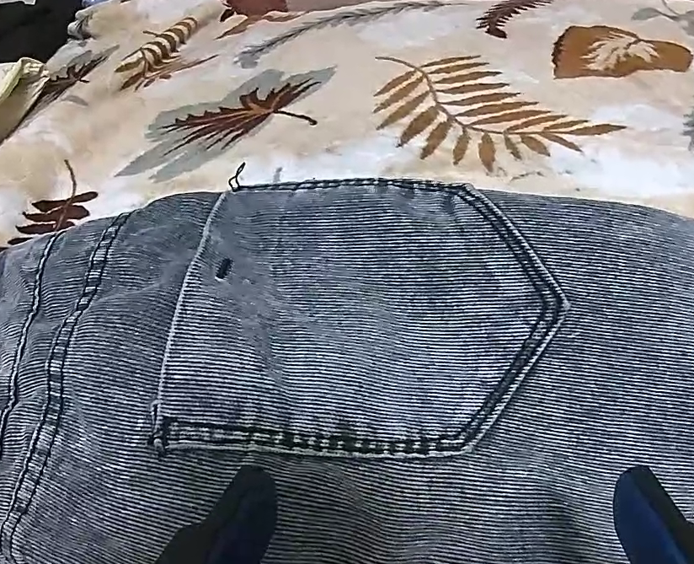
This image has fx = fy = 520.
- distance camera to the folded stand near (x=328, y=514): Not in the image
- the flat folded jeans near (x=444, y=365) camera depth: 15.9 cm
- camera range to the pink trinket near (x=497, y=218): Not in the image
